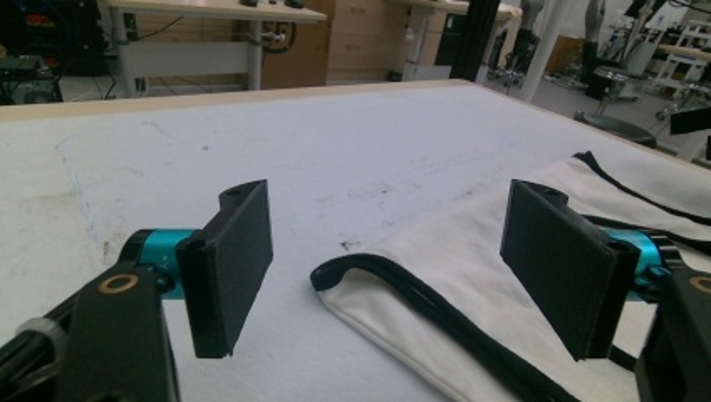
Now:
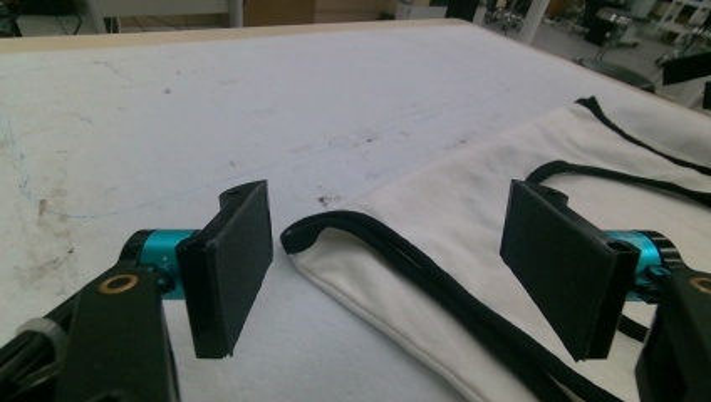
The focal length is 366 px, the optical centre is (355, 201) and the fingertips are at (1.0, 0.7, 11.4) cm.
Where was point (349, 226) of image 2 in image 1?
[370, 267]
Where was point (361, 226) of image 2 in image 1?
[380, 267]
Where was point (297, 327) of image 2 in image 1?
[326, 356]
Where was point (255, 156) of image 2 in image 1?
[284, 205]
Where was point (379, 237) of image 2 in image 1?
[397, 277]
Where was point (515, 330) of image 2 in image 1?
[522, 362]
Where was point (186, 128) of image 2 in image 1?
[223, 180]
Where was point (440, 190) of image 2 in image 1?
[449, 236]
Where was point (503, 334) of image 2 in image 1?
[512, 365]
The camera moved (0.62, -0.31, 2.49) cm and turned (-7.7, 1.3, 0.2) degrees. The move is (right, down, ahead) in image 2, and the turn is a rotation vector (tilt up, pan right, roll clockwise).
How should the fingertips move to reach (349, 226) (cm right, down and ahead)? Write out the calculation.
Match in image 1: (370, 267)
Lens distortion: small
Corrected for the turn = (370, 267) rotated by (7.7, -1.3, -0.2) degrees = (362, 217)
Shift in x = 362 - 349 = 13 px
Pixels from centre = 362 - 355 = 7 px
Depth = (focal length * move right - pixels from centre * move ahead) / shift = (366 * 0.62 - 7 * 2.49) / 13 = (226.92 - 17.43) / 13 = 209.49 / 13 = 16.1 cm
Right of the camera = (x - centre x) * depth / focal length = (349 - 355) * 16.1 / 366 = -0.3 cm
Down from the camera = (y - centre y) * depth / focal length = (226 - 201) * 16.1 / 366 = 1.1 cm
Offset = (right, down, depth) - fingertips = (-0.3, 1.1, 16.1) - (1.0, 0.7, 11.4) = (-1.3, 0.4, 4.7) cm
Would the fingertips close on that exact spot? no
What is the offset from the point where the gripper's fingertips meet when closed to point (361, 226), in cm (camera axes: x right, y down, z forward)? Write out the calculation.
Match in image 1: (380, 267)
Lens distortion: small, but there's too little parallax to triangulate reliably
Depth ≈ 16.8 cm
Right of the camera = (x - centre x) * depth / focal length = (361 - 355) * 16.8 / 366 = 0.3 cm
Down from the camera = (y - centre y) * depth / focal length = (226 - 201) * 16.8 / 366 = 1.1 cm
Offset = (right, down, depth) - fingertips = (0.3, 1.1, 16.8) - (1.0, 0.7, 11.4) = (-0.7, 0.4, 5.4) cm
Would the fingertips close on that exact spot? no
